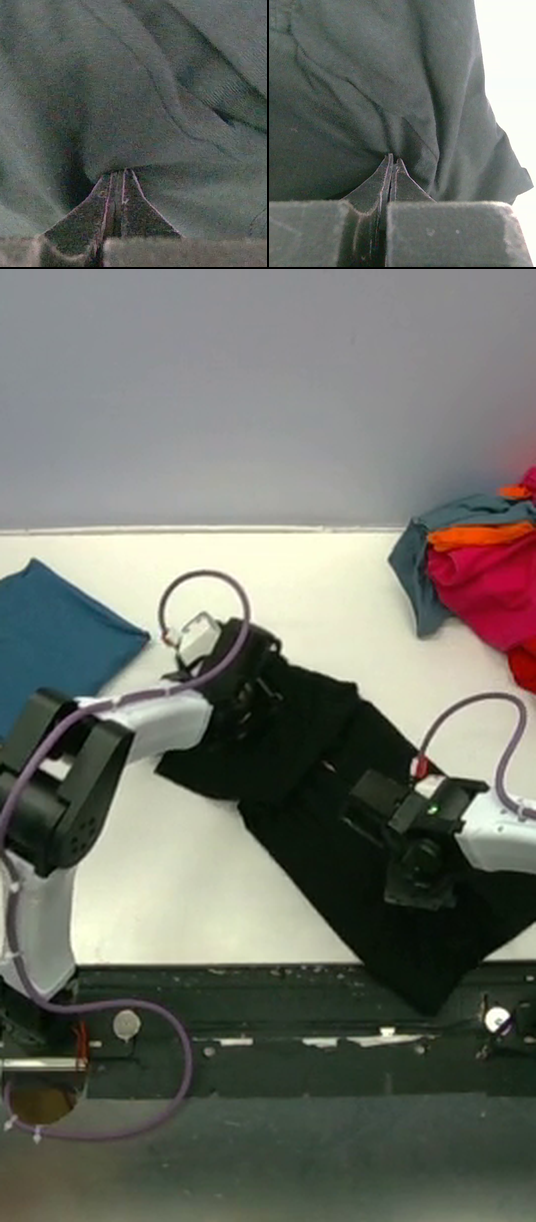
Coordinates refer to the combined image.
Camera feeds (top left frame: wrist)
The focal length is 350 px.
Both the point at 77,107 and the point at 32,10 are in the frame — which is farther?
the point at 77,107

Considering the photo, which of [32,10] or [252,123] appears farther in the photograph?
[252,123]

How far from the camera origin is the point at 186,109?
0.412ft

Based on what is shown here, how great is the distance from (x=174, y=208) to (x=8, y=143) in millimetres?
76

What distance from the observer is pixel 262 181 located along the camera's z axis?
14.9 centimetres

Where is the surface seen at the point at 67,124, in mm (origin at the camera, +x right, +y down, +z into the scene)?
(-25, -4, 132)

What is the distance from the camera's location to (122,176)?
0.134 m

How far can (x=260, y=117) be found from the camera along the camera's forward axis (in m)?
0.131

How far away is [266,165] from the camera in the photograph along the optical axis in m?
0.142

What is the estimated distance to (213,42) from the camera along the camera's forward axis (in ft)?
0.364

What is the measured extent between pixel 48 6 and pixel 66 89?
0.094ft

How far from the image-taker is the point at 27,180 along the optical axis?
0.147 metres

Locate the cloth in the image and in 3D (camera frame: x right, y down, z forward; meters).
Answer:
(141,49), at (0.002, -0.027, 0.113)

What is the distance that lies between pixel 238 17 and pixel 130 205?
6.4 cm

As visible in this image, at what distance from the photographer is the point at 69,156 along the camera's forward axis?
140mm

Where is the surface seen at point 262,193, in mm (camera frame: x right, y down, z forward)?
(56, 26, 153)

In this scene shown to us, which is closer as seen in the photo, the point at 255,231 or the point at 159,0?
the point at 159,0
